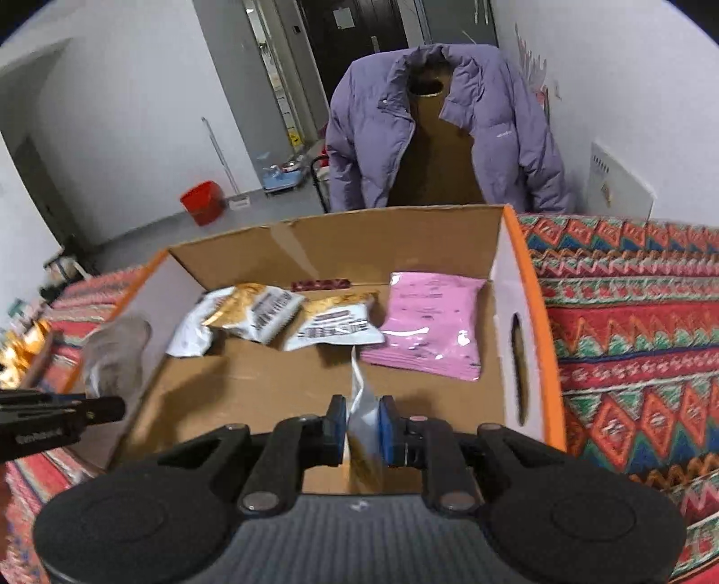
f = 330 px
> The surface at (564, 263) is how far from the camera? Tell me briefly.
It's 25 centimetres away.
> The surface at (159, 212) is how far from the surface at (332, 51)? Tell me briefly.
About 287 centimetres apart.
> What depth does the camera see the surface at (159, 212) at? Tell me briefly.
The camera is 272 centimetres from the surface at (159, 212).
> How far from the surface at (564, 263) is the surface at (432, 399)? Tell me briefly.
Close to 17 centimetres.
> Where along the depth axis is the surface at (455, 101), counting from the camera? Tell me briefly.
I'd say 67 centimetres.
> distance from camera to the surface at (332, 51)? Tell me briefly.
It's about 315 centimetres away.
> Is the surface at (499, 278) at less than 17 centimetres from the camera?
no
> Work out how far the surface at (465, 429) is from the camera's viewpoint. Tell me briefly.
18 centimetres.
